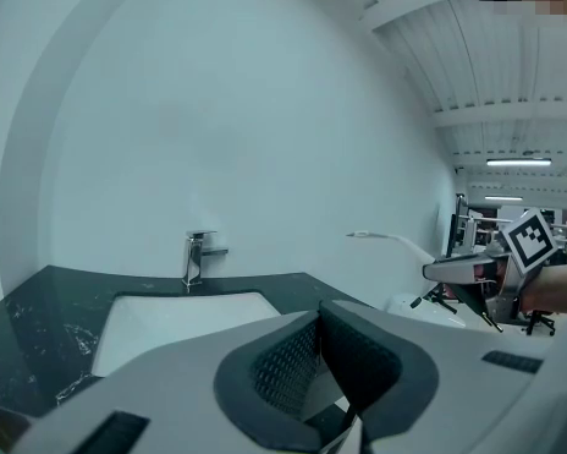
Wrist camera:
Distance from camera to pixel x=247, y=147: does it exceed 80cm?
[A] Yes
[B] No
Answer:
B
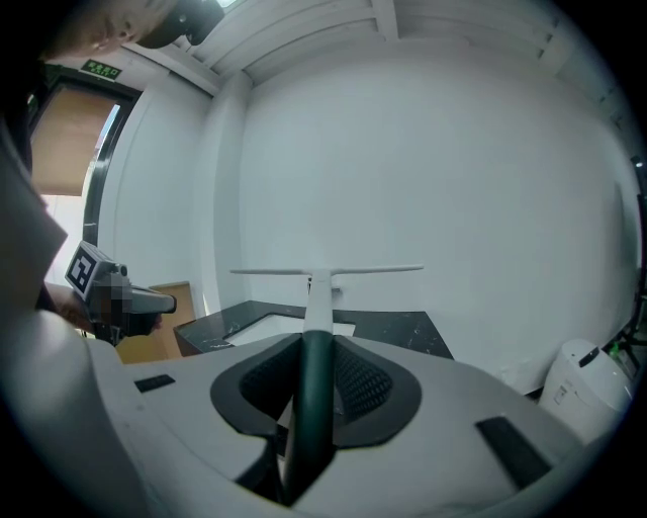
Distance from camera to pixel x=330, y=262: does it exceed 30cm?
[A] No
[B] Yes
Answer:
B
